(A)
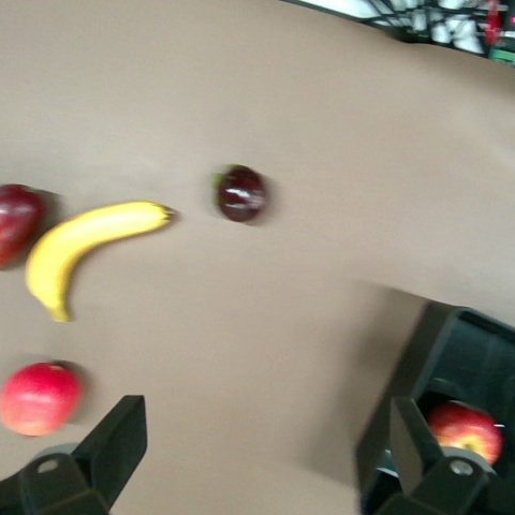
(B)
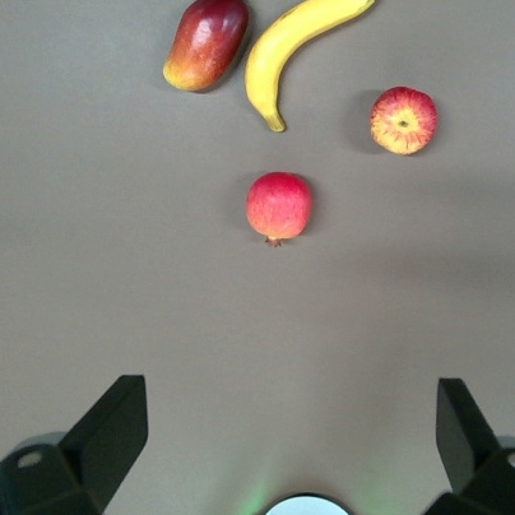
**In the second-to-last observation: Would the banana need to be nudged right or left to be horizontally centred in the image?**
Right

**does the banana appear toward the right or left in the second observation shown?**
Right

